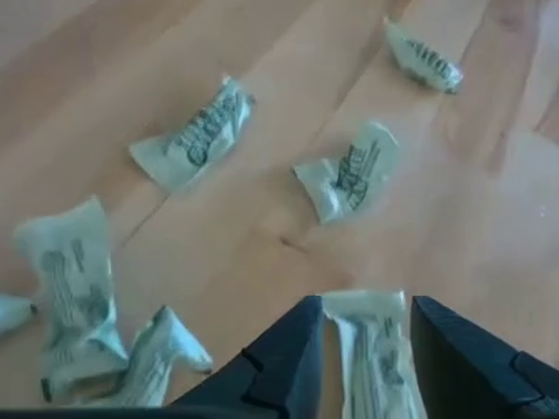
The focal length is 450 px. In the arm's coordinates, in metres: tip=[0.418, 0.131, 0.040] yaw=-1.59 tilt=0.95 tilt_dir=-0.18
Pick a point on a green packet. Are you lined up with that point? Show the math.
Green packet: pixel (344, 182)
Where the gripper would land, going straight down: (337, 374)
Error right in the picture ≈ 0.002 m
Error up in the picture ≈ 0.079 m
Picture right, in the arm's axes = (cos(yaw), sin(yaw)) = (cos(-1.59), sin(-1.59)) = (-0.019, -1.000)
Picture up, in the arm's axes = (-sin(yaw), cos(yaw)) = (1.000, -0.019)
Move = error right × picture right + error up × picture up = 0.002 × (-0.019, -1.000) + 0.079 × (1.000, -0.019) = (0.079, -0.004) m
New position = tip + move = (0.418, 0.131) + (0.079, -0.004) = (0.497, 0.127) m
Length of the move = √(0.079² + (-0.004)²) = 0.079 m
Lined up (within 0.02 m)? 0.079 ≥ 0.02, so no
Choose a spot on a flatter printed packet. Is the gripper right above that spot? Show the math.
Flatter printed packet: pixel (60, 240)
Where the gripper would land, going straight down: (337, 374)
Error right in the picture ≈ -0.090 m
Error up in the picture ≈ 0.030 m
Picture right, in the arm's axes = (cos(yaw), sin(yaw)) = (cos(-1.59), sin(-1.59)) = (-0.019, -1.000)
Picture up, in the arm's axes = (-sin(yaw), cos(yaw)) = (1.000, -0.019)
Move = error right × picture right + error up × picture up = -0.090 × (-0.019, -1.000) + 0.030 × (1.000, -0.019) = (0.032, 0.089) m
New position = tip + move = (0.418, 0.131) + (0.032, 0.089) = (0.450, 0.220) m
Length of the move = √(0.032² + 0.089²) = 0.095 m
Lined up (within 0.02 m)? 0.095 ≥ 0.02, so no
